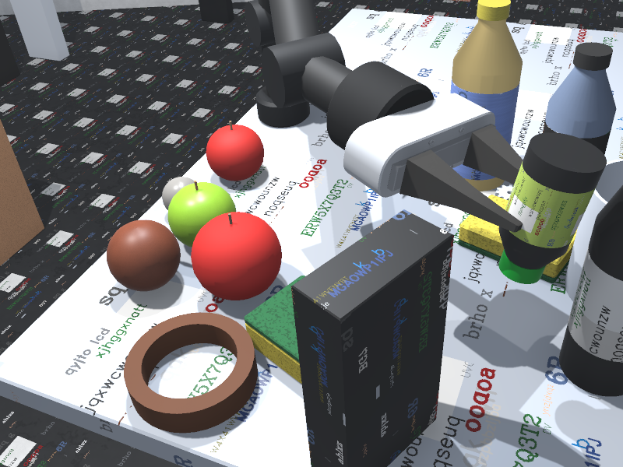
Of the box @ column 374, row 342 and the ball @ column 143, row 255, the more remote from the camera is the ball.
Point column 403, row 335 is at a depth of 383 mm.
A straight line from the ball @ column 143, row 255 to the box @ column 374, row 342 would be 281 mm long.
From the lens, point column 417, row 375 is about 423 mm away.
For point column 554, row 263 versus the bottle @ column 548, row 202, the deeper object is point column 554, row 263.
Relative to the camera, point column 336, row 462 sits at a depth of 418 mm.
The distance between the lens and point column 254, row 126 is 849 mm.
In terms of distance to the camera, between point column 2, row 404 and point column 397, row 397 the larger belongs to point column 2, row 404.
